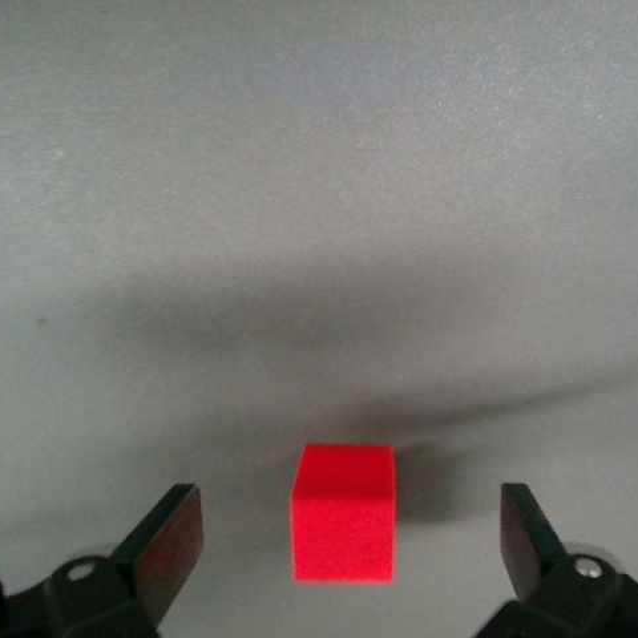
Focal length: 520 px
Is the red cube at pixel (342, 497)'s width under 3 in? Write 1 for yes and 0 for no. 1
